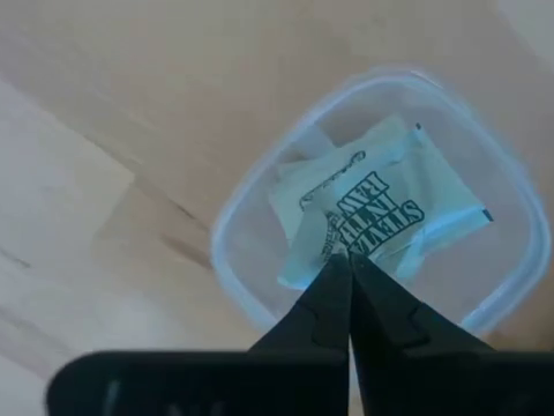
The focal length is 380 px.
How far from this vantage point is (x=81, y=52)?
147mm

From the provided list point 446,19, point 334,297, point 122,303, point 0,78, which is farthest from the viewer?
point 122,303

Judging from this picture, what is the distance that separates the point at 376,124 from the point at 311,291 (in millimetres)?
88

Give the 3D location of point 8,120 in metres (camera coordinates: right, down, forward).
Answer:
(-0.106, -0.035, 0.158)

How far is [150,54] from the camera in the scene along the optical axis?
0.474 ft

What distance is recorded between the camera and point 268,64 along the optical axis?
5.54 inches

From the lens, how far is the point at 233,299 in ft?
0.575

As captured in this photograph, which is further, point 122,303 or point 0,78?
point 122,303

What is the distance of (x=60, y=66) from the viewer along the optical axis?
0.490 ft

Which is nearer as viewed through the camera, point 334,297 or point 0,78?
point 334,297

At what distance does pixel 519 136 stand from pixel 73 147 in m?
0.178

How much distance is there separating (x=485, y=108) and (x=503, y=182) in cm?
3.3

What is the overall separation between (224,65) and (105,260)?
101 millimetres

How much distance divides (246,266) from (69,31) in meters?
0.113

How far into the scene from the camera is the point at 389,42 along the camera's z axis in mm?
133

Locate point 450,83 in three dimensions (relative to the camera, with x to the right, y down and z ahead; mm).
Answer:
(65, -47, 135)

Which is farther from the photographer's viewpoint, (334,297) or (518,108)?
(518,108)

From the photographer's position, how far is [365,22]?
0.132m

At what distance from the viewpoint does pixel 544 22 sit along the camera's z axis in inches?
4.90

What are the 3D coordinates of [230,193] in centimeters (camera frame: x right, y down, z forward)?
(-1.9, -0.6, 15.9)

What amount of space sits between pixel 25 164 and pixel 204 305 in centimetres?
9.5

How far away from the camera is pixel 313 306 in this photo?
6.8 cm

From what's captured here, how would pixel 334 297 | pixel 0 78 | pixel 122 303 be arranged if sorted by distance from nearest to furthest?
pixel 334 297 → pixel 0 78 → pixel 122 303
